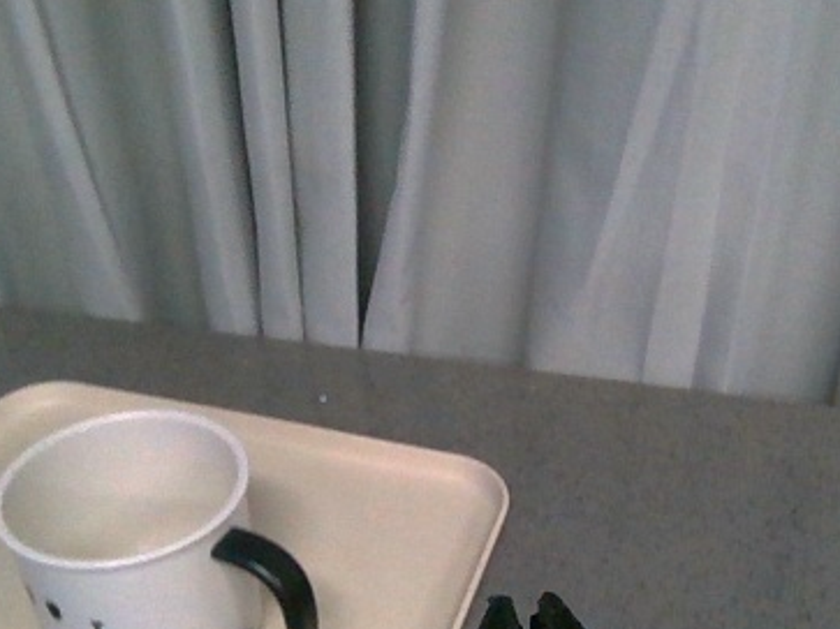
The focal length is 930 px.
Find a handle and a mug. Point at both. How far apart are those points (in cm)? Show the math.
Handle: at (244, 549), depth ≈ 33.2 cm
Mug: at (119, 514), depth ≈ 39.2 cm
Offset across the image ≈ 6.7 cm
Depth offset = 39.2 − 33.2 = 6.0 cm
Distance = √(offset across the image² + depth offset²) = √(6.7² + 6.0²) = 9.0 cm
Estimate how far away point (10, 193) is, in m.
0.620
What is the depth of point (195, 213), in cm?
57.5
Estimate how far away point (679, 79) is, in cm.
45.7
